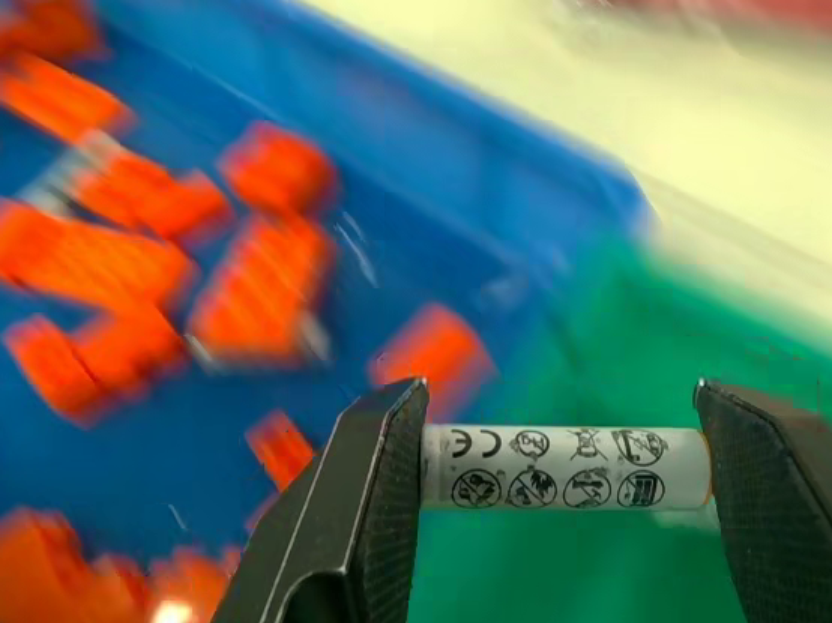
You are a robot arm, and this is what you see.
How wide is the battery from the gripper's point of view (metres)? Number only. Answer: 0.013
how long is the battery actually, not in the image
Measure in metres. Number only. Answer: 0.046
